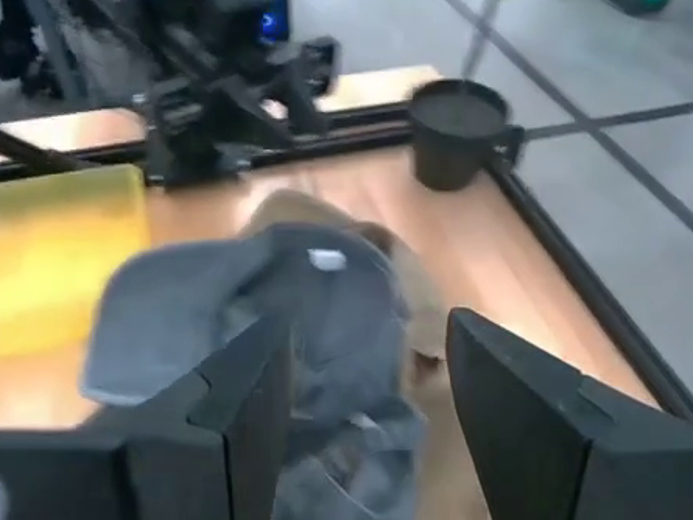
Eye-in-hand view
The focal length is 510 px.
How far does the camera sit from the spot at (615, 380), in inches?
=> 19.2 in from the camera.
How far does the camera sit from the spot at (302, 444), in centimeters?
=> About 38.9 cm from the camera.
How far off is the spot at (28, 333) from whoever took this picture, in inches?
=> It's 17.8 in away.
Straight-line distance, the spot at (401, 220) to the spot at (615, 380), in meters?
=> They're about 0.276 m apart.
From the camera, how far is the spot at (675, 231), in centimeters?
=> Depth: 186.5 cm.
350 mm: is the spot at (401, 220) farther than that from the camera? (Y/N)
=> Y
